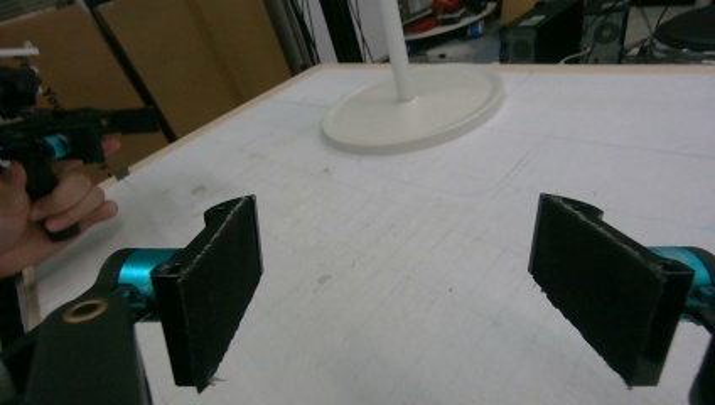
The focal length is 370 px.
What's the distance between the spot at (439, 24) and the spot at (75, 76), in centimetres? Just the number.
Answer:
227.2
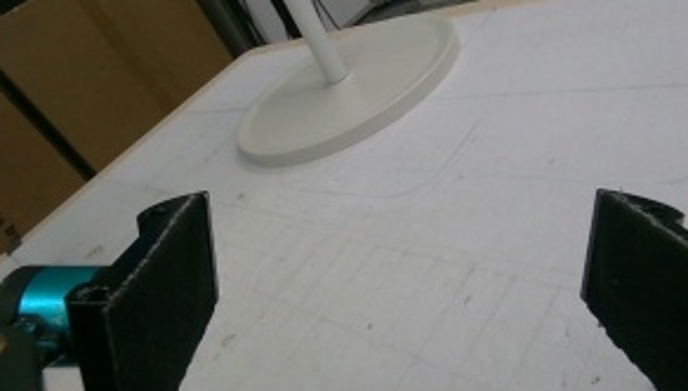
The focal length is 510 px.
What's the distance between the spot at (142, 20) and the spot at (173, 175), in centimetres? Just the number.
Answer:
171.6
